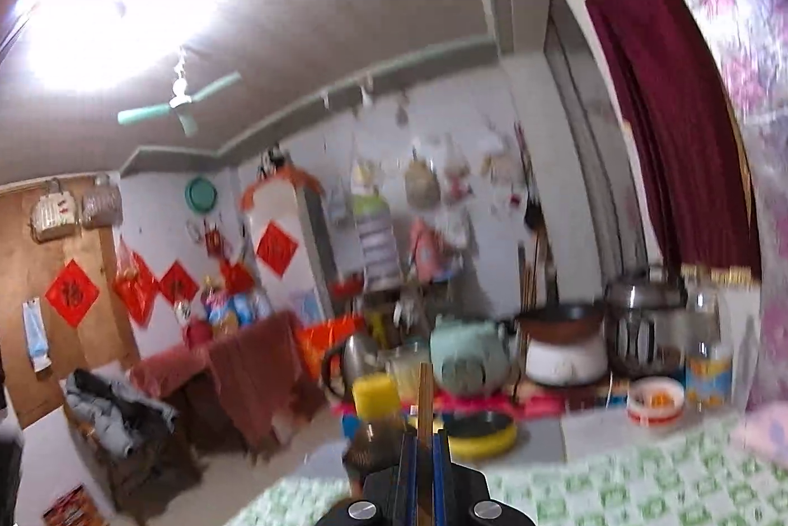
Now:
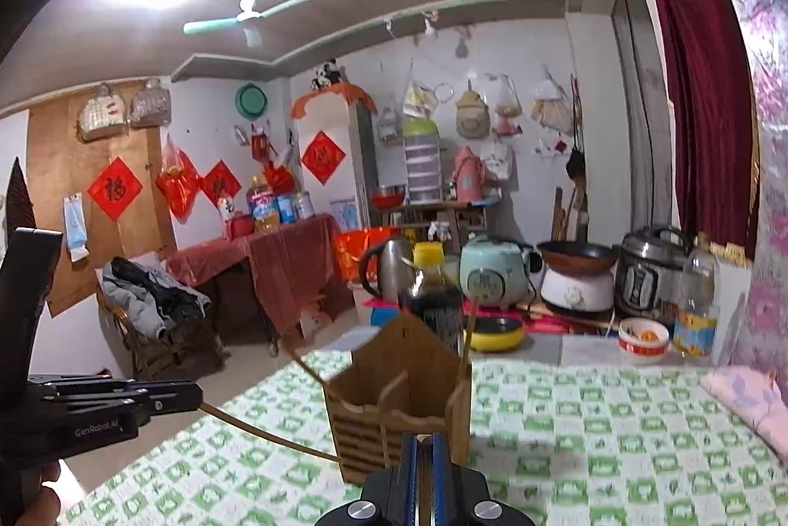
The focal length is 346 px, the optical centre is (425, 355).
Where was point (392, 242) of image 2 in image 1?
[354, 338]
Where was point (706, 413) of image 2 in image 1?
[747, 477]
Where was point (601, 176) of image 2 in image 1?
[563, 224]
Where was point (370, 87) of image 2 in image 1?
[316, 169]
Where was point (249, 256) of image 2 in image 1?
[209, 365]
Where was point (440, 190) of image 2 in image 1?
[400, 270]
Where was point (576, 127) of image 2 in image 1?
[528, 178]
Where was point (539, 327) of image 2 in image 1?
[530, 412]
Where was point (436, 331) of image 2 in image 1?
hidden
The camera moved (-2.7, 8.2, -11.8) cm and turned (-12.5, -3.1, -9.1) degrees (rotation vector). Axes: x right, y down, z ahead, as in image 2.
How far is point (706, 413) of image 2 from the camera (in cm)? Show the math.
In image 1: (747, 477)
Lens distortion: too large to triangulate
Depth ≈ 44.1 cm
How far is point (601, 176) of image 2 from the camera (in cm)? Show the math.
In image 1: (563, 224)
Lens distortion: too large to triangulate
Depth ≈ 180.5 cm
